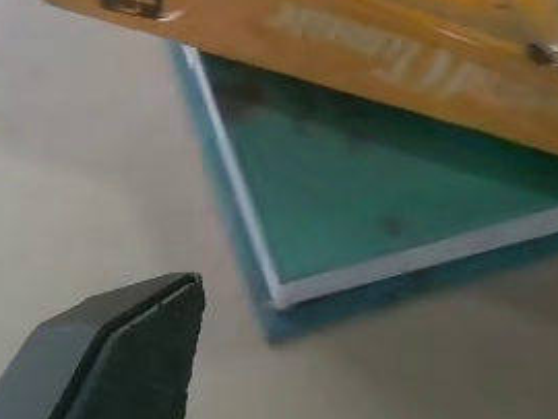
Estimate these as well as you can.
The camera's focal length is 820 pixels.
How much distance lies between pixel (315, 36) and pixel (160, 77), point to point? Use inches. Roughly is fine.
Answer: 3
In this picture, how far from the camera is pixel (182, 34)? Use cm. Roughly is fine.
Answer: 15
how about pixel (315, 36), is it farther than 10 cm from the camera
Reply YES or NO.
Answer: YES
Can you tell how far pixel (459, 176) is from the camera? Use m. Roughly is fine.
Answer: 0.17
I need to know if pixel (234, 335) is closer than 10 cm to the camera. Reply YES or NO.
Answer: NO
